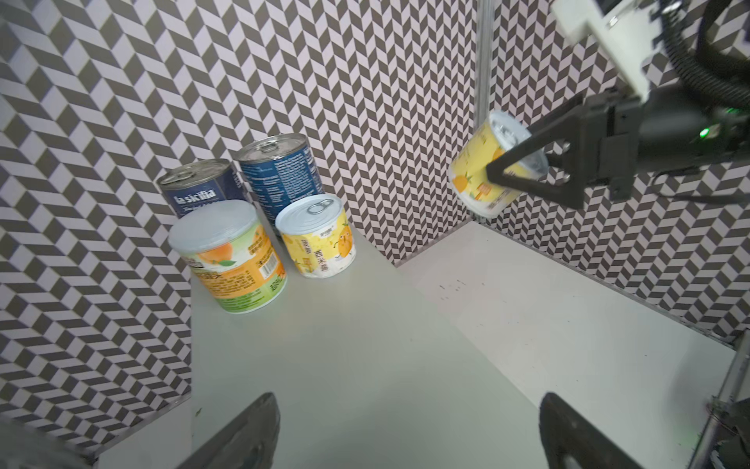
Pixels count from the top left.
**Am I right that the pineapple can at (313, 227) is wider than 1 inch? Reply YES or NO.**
YES

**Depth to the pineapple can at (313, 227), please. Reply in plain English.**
The pineapple can at (313, 227) sits 26.8 centimetres from the camera.

